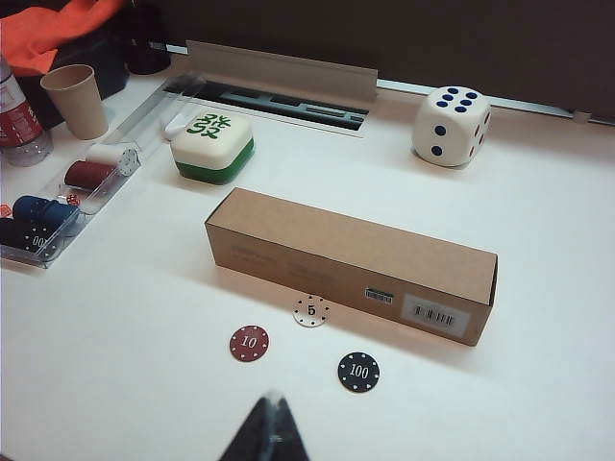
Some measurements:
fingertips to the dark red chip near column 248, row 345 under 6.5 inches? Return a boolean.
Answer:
false
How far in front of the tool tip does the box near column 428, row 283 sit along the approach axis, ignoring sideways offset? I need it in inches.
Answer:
10 inches
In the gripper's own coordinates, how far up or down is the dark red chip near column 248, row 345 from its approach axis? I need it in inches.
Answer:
down: 10 inches
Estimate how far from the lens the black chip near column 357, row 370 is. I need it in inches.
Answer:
16 inches
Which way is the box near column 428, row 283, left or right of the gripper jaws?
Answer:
right
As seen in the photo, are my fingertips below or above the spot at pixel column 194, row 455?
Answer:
above
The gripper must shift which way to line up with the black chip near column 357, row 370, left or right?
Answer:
right
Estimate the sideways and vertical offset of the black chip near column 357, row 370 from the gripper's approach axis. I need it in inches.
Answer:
right: 2 inches, then down: 10 inches
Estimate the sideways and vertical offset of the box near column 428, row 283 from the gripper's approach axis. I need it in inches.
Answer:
right: 4 inches, then down: 7 inches
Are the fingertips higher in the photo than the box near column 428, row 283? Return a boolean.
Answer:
false
